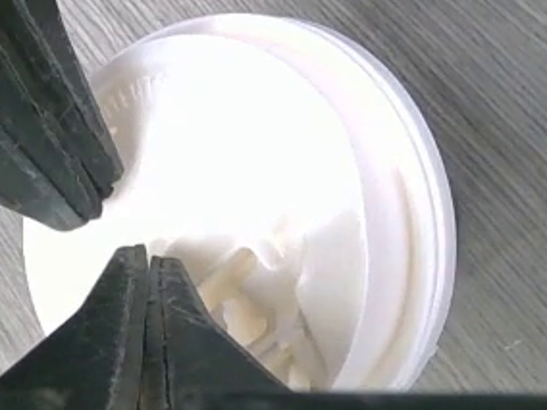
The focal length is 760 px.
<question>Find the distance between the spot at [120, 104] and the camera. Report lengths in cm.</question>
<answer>14.9 cm from the camera.</answer>
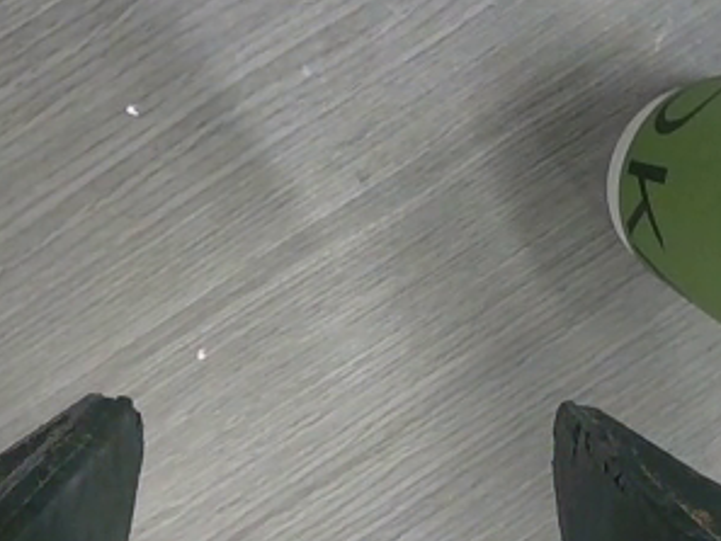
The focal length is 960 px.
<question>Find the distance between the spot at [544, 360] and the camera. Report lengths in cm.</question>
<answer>30.3 cm from the camera.</answer>
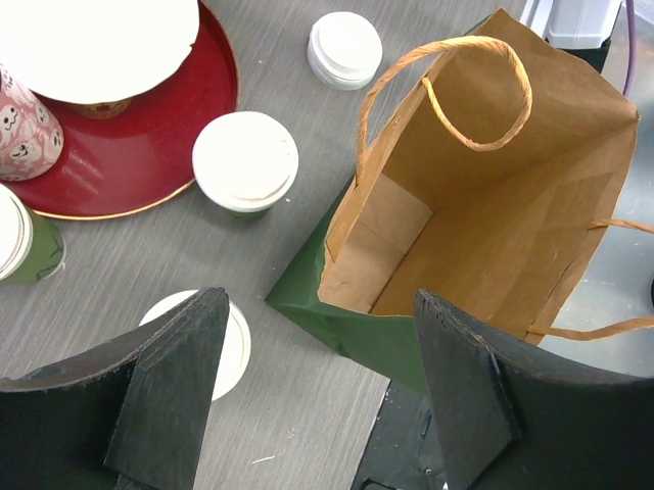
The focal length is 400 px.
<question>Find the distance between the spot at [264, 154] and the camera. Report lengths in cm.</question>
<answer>34.2 cm from the camera.</answer>
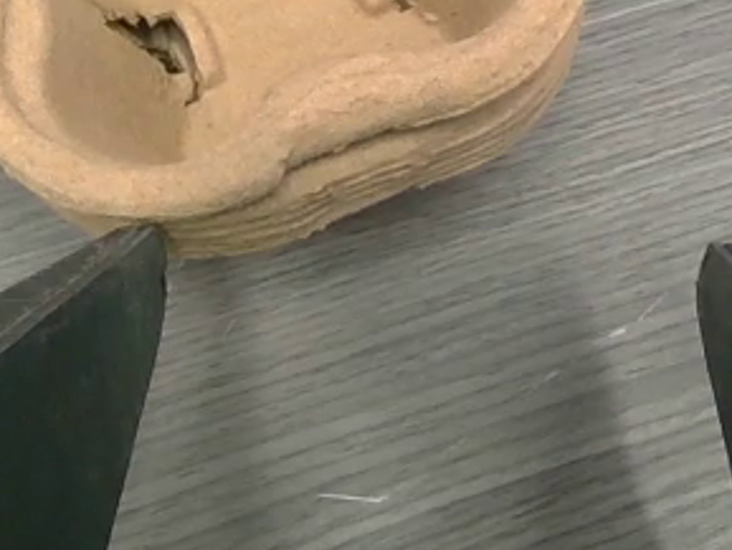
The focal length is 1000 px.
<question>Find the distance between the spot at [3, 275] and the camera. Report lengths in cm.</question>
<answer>21.1 cm from the camera.</answer>
